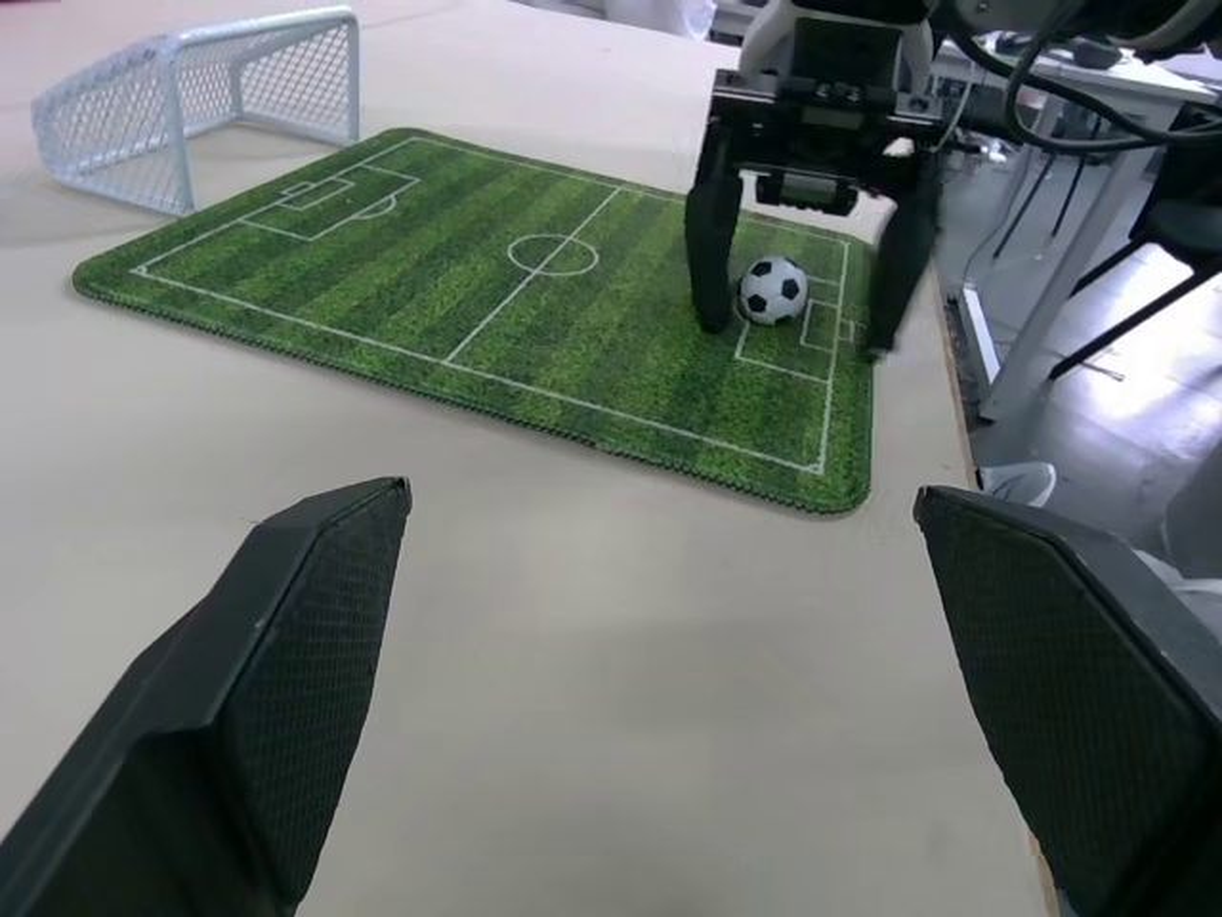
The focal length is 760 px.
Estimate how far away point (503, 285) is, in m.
0.252
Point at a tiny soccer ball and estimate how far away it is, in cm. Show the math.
Pixel: (774, 285)
Endpoints: (739, 290), (806, 290)
Apparent size = 806 − 739 = 67 px
Physical size ≈ 2.3 cm
Distance = focal length × physical size / apparent size = 760 × 2.3 / 67 = 26.1 cm
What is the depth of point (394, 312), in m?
0.230
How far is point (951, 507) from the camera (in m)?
0.094
